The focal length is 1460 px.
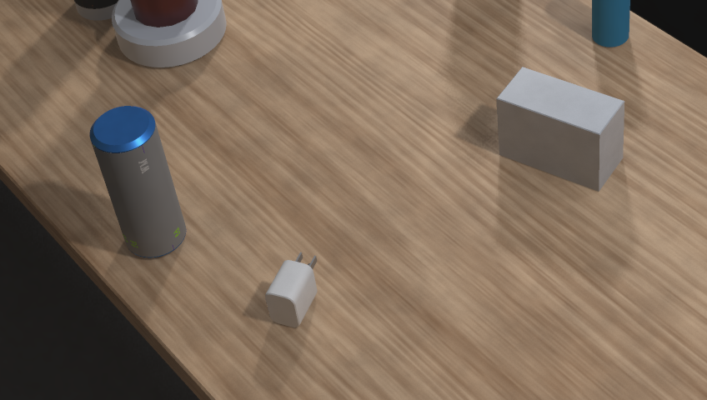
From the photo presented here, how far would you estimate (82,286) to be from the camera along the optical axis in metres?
2.046

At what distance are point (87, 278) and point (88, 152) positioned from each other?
0.748 m

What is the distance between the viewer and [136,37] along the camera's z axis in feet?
4.548

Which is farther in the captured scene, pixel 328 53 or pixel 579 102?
pixel 328 53

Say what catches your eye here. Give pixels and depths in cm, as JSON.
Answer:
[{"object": "box", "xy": [560, 128], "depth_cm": 120.2}, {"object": "can", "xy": [138, 181], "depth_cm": 116.5}]

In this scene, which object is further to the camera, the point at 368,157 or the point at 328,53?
the point at 328,53

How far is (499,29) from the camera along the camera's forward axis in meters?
1.388

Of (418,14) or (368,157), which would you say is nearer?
(368,157)

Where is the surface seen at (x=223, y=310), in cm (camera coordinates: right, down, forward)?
(-10.6, 9.0, 118.7)

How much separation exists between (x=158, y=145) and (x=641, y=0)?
31.17 inches

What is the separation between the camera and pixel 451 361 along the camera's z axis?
3.692 ft

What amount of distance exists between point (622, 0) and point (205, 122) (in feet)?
1.298

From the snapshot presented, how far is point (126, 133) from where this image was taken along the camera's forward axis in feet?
3.763

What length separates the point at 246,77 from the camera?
1.381 metres

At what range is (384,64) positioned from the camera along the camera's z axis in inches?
54.01

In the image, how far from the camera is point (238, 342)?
1.162m

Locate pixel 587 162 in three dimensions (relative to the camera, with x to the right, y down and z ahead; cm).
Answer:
(19.5, -3.1, 121.2)

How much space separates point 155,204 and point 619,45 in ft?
1.522
